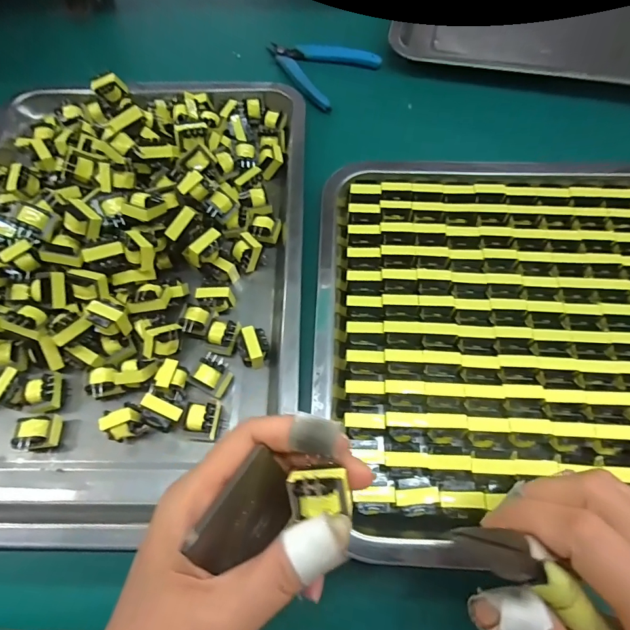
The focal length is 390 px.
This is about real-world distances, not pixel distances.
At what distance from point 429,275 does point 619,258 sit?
14.0 centimetres

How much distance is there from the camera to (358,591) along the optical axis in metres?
0.216

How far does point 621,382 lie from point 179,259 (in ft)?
1.035

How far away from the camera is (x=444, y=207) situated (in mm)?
305

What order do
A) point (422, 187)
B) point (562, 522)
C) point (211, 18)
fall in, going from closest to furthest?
point (562, 522), point (422, 187), point (211, 18)

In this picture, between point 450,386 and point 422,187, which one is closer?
point 450,386

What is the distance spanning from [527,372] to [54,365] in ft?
1.026

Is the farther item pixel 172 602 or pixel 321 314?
pixel 321 314

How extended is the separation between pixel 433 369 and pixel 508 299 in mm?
75

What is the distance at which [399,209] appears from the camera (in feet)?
1.006

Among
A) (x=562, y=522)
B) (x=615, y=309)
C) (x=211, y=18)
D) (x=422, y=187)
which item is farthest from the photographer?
(x=211, y=18)

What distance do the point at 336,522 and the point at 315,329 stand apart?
0.136 meters

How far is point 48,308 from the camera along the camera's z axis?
26.3 cm

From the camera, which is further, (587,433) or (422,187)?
(422,187)

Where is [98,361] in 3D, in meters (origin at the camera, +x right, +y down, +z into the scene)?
(-0.147, 0.032, 0.266)

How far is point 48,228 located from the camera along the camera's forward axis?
0.858 feet

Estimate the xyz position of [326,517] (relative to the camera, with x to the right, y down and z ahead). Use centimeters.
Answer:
(0.4, 7.9, 15.3)

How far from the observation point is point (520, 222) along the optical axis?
303mm

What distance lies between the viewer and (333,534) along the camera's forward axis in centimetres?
14.9

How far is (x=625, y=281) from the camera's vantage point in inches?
10.88

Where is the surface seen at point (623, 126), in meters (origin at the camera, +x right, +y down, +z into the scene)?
(0.372, -0.227, 0.474)

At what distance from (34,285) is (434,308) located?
271mm

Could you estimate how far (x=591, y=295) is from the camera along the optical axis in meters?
0.277
